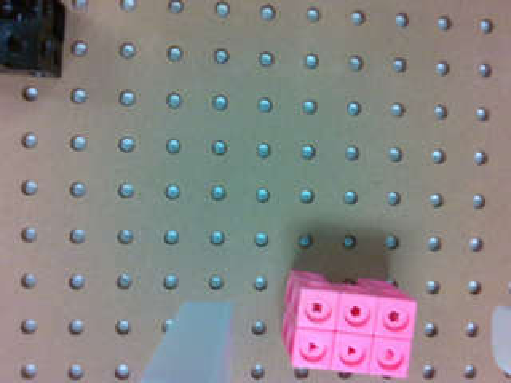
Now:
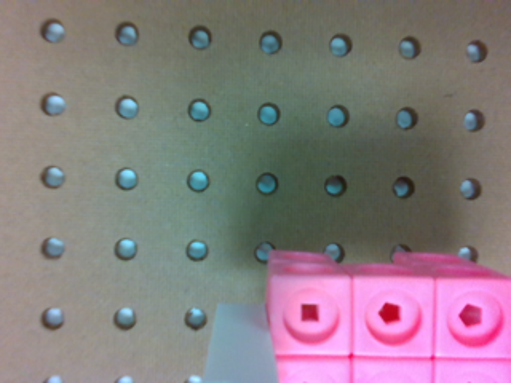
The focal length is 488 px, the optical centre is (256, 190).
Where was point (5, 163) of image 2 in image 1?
[95, 228]
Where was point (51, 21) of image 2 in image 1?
[125, 138]
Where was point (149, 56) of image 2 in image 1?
[186, 160]
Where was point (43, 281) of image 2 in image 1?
[118, 303]
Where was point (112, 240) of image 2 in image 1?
[162, 276]
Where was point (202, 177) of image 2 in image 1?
[219, 236]
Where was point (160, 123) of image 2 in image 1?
[193, 202]
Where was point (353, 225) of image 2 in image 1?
[316, 266]
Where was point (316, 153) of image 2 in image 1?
[293, 220]
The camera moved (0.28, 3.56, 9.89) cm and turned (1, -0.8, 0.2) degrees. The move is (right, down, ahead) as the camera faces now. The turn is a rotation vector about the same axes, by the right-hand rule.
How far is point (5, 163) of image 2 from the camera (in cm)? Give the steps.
Match in image 1: (95, 228)
Lens distortion: small
With the camera's turn undone = (95, 228) rotated by (-1, 0.8, -0.2) degrees = (102, 237)
Shift in x = 102 - 5 = 97 px
Pixels from centre = 102 - 256 = -154 px
Depth = (focal length × move right - pixels from centre × move ahead) / shift = (488 × 0.28 - (-154) × 9.89) / 97 = (136.64 - (-1523.06)) / 97 = 1659.7 / 97 = 17.1 cm
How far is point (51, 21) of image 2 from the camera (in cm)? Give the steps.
Match in image 1: (125, 138)
Lens distortion: small
With the camera's turn undone = (125, 138) rotated by (-1, 0.8, -0.2) degrees = (132, 147)
Shift in y = 147 - 21 = 126 px
Pixels from centre = 147 - 190 = -43 px
Depth = (focal length × move down - pixels from centre × move ahead) / shift = (488 × 3.56 - (-43) × 9.89) / 126 = (1737.28 - (-425.27)) / 126 = 2162.55 / 126 = 17.2 cm
